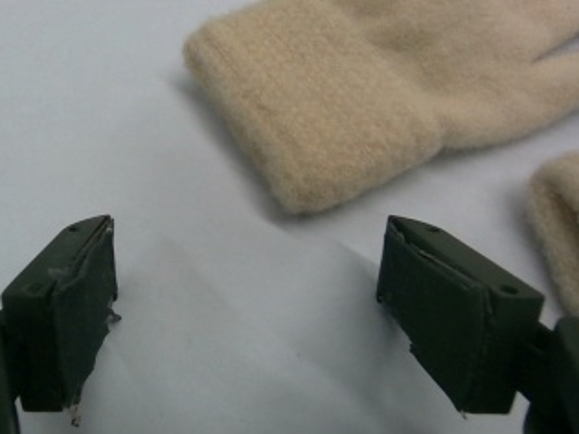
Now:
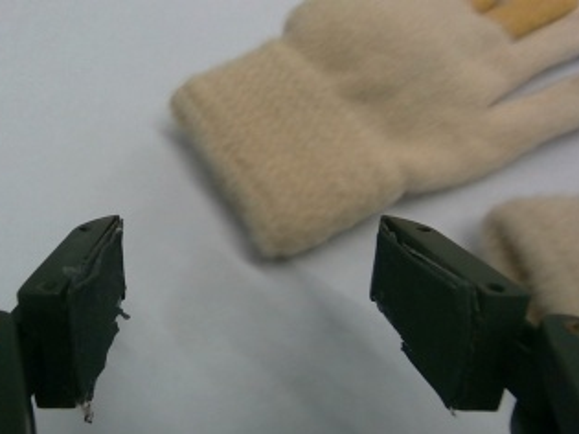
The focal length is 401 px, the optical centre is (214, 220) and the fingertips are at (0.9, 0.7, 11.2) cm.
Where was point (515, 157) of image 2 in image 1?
[563, 114]
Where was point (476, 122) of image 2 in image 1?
[521, 76]
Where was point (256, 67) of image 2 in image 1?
[279, 10]
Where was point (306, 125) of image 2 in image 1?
[334, 72]
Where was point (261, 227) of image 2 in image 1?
[286, 176]
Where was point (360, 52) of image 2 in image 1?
out of view
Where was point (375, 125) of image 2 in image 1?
[411, 75]
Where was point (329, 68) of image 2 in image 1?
[360, 13]
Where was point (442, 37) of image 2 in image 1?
out of view
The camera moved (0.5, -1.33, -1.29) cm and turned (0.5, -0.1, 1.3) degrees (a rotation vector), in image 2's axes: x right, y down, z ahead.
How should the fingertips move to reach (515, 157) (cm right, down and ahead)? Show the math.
Same point in image 1: (563, 114)
Lens distortion: small
Corrected for the turn = (563, 114) rotated by (-0.5, 0.1, -1.3) degrees = (561, 110)
Parallax in y = 110 - 157 = -47 px
Pixels from centre = 110 - 220 = -110 px
Depth = (focal length × move down - pixels from centre × move ahead) / parallax = (401 × (-1.33) - (-110) × (-1.29)) / (-47) = (-533.33 - 141.9) / (-47) = -675.23 / (-47) = 14.4 cm
Right of the camera = (x - centre x) × depth / focal length = (515 - 214) × 14.4 / 401 = 10.8 cm
Down from the camera = (y - centre y) × depth / focal length = (157 - 220) × 14.4 / 401 = -2.3 cm
Offset = (right, down, depth) - fingertips = (10.8, -2.3, 14.4) - (0.9, 0.7, 11.2) = (9.9, -3.0, 3.2) cm
Between the fingers? no
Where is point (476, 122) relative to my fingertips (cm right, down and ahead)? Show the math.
Same point in image 1: (521, 76)
Lens distortion: small
Corrected for the turn = (521, 76) rotated by (-0.5, 0.1, -1.3) degrees = (518, 73)
Parallax in y = 73 - 122 = -49 px
Pixels from centre = 73 - 220 = -147 px
Depth = (focal length × move down - pixels from centre × move ahead) / parallax = (401 × (-1.33) - (-147) × (-1.29)) / (-49) = (-533.33 - 189.63) / (-49) = -722.96 / (-49) = 14.8 cm
Right of the camera ≈ 9.8 cm
Down from the camera ≈ -3.7 cm
Offset = (right, down, depth) - fingertips = (9.8, -3.7, 14.8) - (0.9, 0.7, 11.2) = (8.9, -4.4, 3.6) cm
Between the fingers? no
